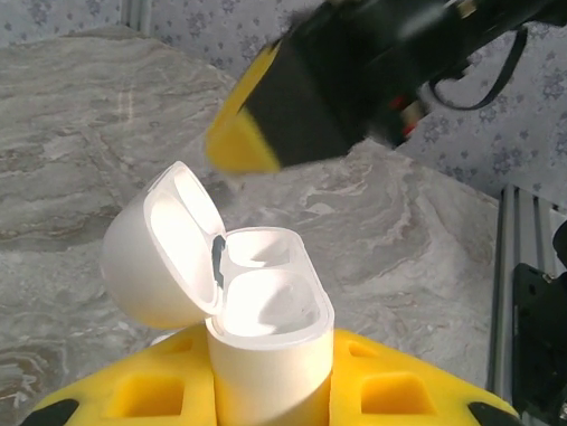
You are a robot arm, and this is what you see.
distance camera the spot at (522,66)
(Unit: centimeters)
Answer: 61.5 centimeters.
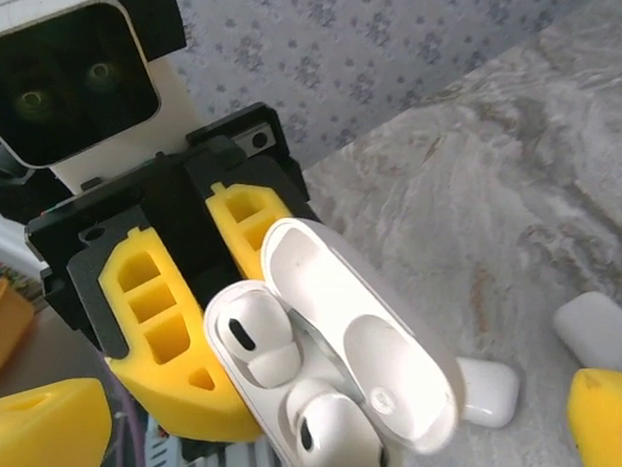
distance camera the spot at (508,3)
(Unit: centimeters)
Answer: 66.3 centimeters.
